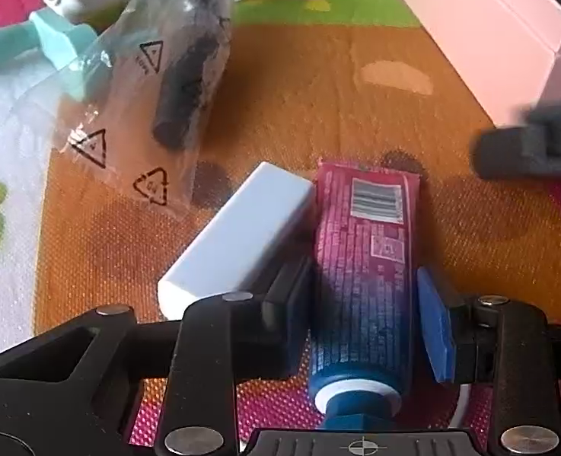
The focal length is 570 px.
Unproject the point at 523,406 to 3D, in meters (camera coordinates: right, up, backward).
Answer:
(0.031, -0.025, -0.069)

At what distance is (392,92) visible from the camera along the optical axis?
0.26 meters

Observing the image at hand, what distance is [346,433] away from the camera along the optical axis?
6.7cm

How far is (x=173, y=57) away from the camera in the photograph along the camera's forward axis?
0.20m

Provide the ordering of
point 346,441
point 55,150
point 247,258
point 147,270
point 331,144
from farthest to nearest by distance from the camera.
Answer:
point 331,144 > point 55,150 > point 147,270 > point 247,258 > point 346,441

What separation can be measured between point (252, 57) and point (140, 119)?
9.0 centimetres

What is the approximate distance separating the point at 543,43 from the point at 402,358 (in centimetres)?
15.4

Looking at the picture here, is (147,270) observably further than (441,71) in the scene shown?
No

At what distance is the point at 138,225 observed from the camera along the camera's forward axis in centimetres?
18.5

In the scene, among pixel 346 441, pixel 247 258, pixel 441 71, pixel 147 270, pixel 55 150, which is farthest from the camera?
pixel 441 71

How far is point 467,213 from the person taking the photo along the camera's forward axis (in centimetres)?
20.6

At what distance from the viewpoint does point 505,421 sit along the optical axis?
67 mm

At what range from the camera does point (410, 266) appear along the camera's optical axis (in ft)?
0.48

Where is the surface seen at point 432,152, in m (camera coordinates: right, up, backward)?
(0.063, 0.031, -0.229)

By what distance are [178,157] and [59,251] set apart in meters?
0.06

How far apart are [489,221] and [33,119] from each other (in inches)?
7.23

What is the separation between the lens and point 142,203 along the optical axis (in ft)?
0.63

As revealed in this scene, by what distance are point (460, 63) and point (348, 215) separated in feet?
0.51

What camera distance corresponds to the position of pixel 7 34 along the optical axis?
0.23 metres

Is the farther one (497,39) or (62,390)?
(497,39)

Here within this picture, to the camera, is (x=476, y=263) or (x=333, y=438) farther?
(x=476, y=263)

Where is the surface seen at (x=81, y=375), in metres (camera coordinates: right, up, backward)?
(-0.029, -0.022, -0.078)

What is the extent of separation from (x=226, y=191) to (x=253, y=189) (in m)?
0.03
